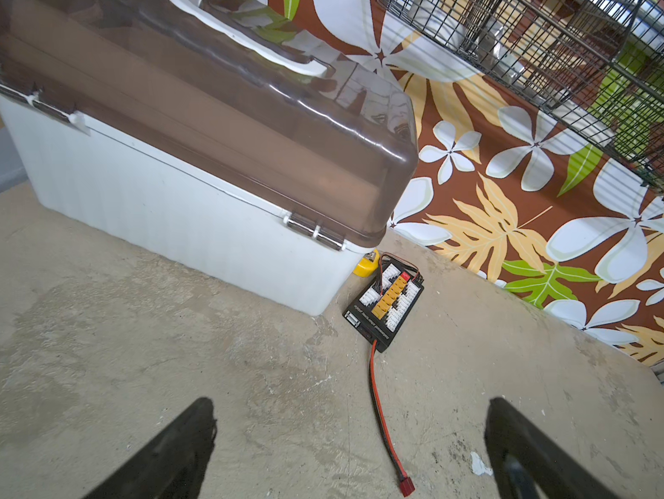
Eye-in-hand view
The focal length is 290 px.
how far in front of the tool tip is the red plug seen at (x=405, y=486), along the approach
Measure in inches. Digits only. 3.4
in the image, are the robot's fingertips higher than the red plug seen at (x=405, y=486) yes
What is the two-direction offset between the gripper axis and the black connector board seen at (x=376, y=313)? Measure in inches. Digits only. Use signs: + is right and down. (+1.5, +5.7)
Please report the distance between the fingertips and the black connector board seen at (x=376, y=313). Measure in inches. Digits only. 11.1
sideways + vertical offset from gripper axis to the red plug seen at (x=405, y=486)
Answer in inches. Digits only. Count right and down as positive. (+2.1, +8.4)
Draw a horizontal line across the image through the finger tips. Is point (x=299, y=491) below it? yes
